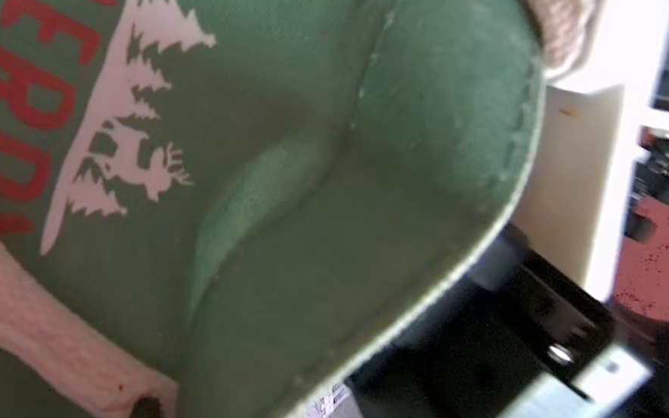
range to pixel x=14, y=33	10.5 centimeters
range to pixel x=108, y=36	12.1 centimeters
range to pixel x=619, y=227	17.5 centimeters
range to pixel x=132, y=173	11.9 centimeters
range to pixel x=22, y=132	10.8 centimeters
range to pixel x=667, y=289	76.1 centimeters
